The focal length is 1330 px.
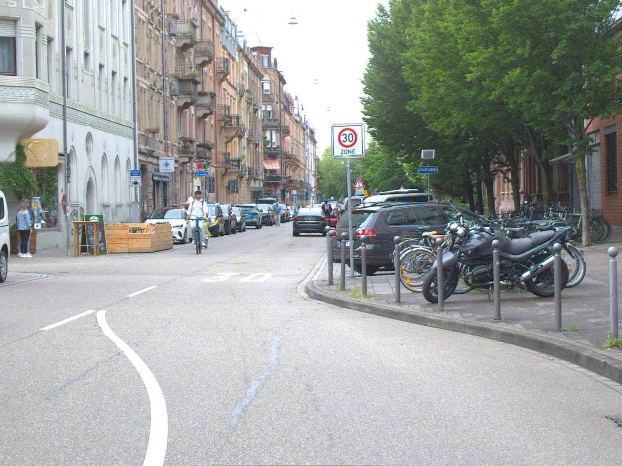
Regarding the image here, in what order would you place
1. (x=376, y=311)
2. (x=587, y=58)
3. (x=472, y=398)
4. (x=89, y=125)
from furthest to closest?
(x=89, y=125) > (x=587, y=58) > (x=376, y=311) > (x=472, y=398)

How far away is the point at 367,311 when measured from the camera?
62.6ft

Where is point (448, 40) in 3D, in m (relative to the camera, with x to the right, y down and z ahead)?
(4.33, -6.02, 42.04)

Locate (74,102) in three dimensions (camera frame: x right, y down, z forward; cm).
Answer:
(-858, -469, 4808)

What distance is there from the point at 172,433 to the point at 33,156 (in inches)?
1327

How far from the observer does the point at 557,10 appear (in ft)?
106

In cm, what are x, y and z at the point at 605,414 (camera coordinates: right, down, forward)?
(217, 133, 984)

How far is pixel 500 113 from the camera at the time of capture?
137 feet

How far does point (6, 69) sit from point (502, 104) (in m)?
15.6

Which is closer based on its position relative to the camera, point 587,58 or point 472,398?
point 472,398

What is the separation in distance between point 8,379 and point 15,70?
100 ft

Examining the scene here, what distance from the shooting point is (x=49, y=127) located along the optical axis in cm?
4228

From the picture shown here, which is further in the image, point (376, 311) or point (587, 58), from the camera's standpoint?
point (587, 58)

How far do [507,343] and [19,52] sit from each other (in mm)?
29271

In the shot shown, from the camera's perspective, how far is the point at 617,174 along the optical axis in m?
50.3

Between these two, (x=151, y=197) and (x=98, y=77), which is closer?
(x=98, y=77)

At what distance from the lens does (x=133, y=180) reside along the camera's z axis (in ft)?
197

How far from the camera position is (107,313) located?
19009mm

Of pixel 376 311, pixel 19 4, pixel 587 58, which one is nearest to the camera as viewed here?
pixel 376 311

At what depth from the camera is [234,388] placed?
442 inches

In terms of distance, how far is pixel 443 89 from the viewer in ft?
159

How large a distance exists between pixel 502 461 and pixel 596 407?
7.97 feet

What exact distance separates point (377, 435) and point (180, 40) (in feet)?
222
